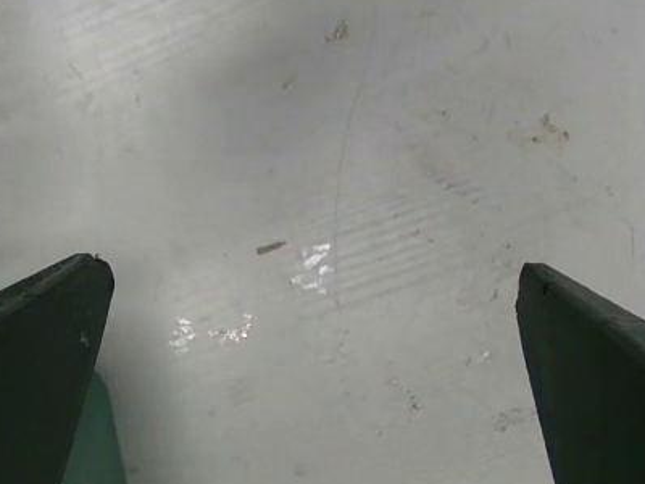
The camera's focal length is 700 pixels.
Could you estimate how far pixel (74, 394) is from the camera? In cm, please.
13.4

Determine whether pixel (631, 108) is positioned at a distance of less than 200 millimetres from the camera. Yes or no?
no

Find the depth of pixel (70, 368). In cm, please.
13.1

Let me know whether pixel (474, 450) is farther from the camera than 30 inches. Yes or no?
no

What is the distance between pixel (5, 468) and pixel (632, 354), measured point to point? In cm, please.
9.2

